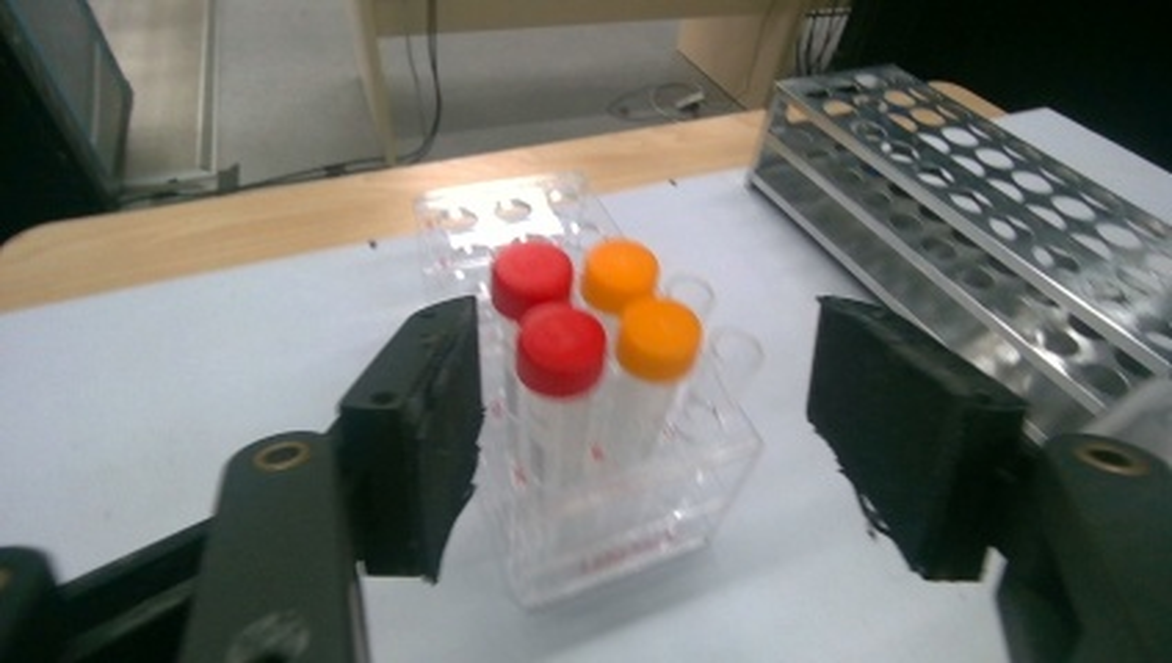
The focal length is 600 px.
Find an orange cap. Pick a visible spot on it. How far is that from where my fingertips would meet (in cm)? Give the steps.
Where the fingertips would meet: at (639, 342), depth ≈ 11.2 cm
Orange cap: at (662, 330), depth ≈ 14.7 cm
Ahead = object depth - fingertip depth = 14.7 - 11.2 = 3.5 cm
Right of the fingertips ≈ 0.9 cm
Down from the fingertips ≈ -0.2 cm
Total distance = sqrt(ahead^2 + right^2 + down^2) = sqrt(3.5^2 + 0.9^2 + (-0.2)^2) = 3.6 cm
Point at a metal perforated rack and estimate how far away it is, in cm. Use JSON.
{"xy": [988, 241], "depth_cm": 27.1}
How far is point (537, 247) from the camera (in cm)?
15.4
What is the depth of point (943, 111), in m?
0.352
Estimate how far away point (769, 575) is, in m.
0.231
